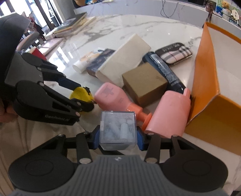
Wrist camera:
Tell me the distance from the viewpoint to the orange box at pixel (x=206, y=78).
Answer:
roughly 11 cm
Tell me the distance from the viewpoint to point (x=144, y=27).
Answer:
roughly 37 cm
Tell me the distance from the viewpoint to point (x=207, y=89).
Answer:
roughly 10 cm
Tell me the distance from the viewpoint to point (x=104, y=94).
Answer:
roughly 19 cm
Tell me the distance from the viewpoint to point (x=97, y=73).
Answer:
roughly 22 cm
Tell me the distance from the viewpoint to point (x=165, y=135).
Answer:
roughly 13 cm
